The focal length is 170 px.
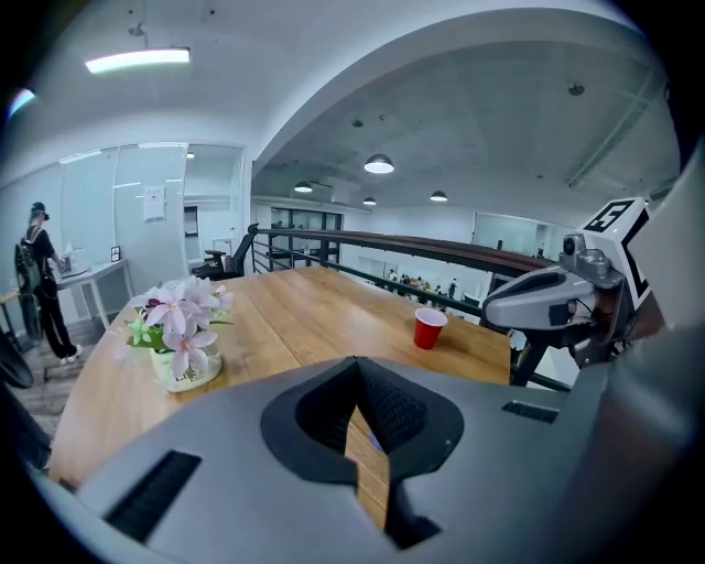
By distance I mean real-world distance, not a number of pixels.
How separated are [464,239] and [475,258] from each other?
5512mm

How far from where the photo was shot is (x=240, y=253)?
2.078 meters

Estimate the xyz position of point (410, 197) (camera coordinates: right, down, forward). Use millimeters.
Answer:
(2017, -2874, 5308)

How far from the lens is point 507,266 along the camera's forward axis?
1.388 ft

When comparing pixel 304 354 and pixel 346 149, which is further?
pixel 346 149

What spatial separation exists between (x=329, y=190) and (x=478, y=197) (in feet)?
15.777

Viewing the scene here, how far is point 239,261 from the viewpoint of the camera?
2.058 m

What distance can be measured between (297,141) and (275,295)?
4.553 meters

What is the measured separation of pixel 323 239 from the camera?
117.6 centimetres

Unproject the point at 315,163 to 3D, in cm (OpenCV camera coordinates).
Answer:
(-116.6, -366.7, 456.0)

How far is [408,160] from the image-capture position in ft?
13.207

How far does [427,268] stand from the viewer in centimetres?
507.5

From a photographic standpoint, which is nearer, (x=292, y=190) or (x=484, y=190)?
(x=484, y=190)

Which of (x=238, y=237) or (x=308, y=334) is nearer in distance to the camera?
(x=308, y=334)

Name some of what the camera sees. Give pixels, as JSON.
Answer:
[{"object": "flowers", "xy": [182, 321]}]

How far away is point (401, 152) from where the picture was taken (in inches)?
144.81

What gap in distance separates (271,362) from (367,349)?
0.202 m

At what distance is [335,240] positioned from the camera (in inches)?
42.65
